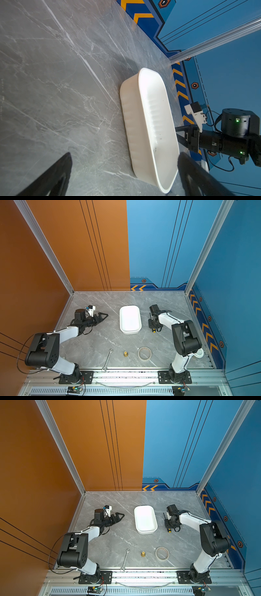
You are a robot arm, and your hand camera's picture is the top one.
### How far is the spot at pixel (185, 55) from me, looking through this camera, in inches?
About 31 inches from the camera.

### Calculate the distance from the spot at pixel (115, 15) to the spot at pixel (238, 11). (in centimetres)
They're about 59 centimetres apart.

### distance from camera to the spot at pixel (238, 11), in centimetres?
I'd say 52 centimetres.

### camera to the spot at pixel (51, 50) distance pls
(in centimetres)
Estimated at 16 centimetres.

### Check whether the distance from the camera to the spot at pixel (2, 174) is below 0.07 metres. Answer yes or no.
No.

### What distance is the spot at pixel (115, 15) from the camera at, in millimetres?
It's about 322 millimetres away.

